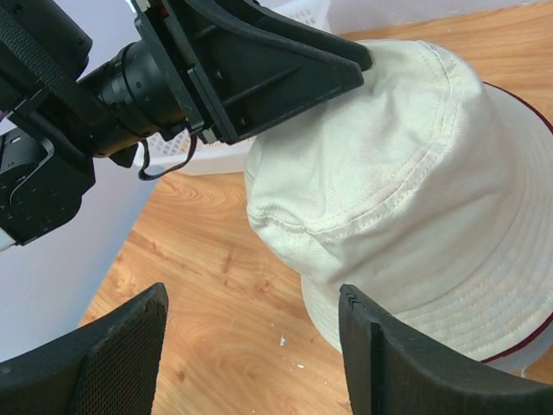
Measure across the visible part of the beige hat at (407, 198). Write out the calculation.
Real span ≈ 17.8 cm
Edges: (323, 104), (532, 338)
Span in the image = √((532 - 323)² + (338 - 104)²) = 314 px
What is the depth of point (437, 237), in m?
0.221
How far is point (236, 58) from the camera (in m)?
0.241
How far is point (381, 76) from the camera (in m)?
0.244
